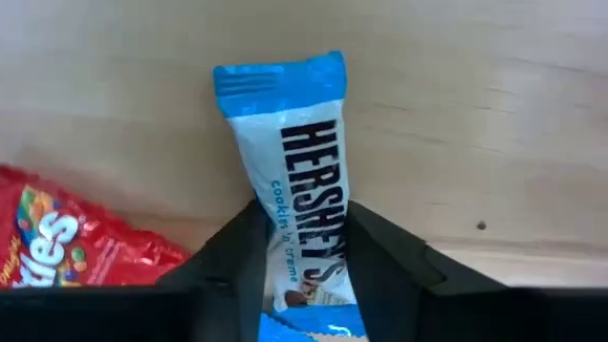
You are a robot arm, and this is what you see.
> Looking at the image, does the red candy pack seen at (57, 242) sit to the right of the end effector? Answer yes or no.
no
